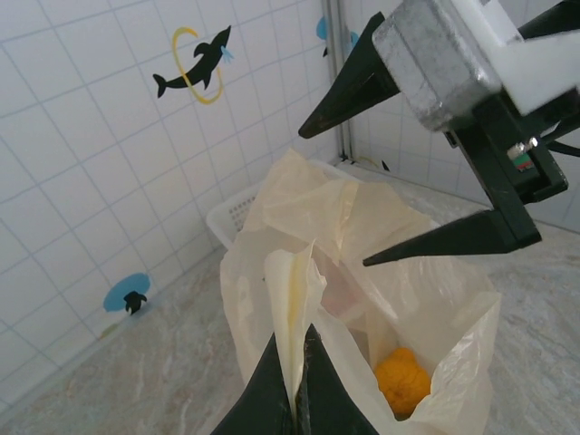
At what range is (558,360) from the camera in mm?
452

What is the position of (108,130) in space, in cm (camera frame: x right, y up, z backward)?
(-27.3, 13.5, -53.4)

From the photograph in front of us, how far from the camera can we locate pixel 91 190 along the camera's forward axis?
54.6cm

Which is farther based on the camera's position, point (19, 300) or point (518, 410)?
point (19, 300)

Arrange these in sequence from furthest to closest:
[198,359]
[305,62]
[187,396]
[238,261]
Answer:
[305,62] > [198,359] > [187,396] > [238,261]

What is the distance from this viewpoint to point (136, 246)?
2.074 ft

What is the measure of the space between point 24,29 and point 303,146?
56.3 centimetres

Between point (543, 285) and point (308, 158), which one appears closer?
point (543, 285)

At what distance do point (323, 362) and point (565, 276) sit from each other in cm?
63.5

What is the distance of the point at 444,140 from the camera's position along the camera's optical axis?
0.768 metres

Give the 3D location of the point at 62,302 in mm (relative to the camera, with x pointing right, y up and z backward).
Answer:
(-366, -134, -569)

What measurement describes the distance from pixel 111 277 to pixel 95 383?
0.555 ft

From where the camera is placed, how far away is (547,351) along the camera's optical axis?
0.463 metres

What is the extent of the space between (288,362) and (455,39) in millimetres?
100

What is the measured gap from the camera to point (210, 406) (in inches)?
19.20

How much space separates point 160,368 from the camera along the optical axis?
547mm

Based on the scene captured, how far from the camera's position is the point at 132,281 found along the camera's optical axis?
25.59 inches

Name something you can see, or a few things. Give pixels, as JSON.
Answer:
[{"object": "orange fake fruit", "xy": [401, 381]}]
